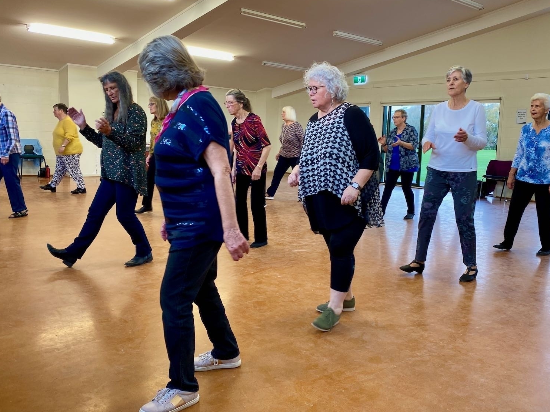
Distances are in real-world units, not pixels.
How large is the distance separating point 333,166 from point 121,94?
177cm

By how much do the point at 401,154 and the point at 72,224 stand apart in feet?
14.5

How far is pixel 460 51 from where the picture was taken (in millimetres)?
10557

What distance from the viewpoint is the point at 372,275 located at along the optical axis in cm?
357

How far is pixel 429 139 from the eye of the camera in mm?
3524

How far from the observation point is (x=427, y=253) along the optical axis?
4.31 m

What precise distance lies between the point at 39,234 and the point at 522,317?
14.7 ft

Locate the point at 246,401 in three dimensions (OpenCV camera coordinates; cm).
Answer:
(-11, 79, 183)

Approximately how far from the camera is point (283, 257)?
13.4ft

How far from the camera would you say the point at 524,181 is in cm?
434

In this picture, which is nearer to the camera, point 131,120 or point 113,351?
point 113,351

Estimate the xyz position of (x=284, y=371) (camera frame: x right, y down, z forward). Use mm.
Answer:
(44, 757, 2058)

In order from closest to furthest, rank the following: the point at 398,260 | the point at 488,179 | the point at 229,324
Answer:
the point at 229,324 → the point at 398,260 → the point at 488,179

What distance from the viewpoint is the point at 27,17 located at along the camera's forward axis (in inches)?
320

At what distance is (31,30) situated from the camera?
8.70m

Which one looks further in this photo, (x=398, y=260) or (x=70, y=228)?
(x=70, y=228)

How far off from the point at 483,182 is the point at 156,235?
25.0 feet

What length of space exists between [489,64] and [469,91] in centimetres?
73

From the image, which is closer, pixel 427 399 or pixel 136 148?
pixel 427 399

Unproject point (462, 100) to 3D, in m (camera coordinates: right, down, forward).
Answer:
(1.45, -0.82, 3.39)

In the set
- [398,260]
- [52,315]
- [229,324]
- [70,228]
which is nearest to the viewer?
[229,324]

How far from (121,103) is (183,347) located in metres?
2.14

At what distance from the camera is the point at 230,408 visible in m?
1.77
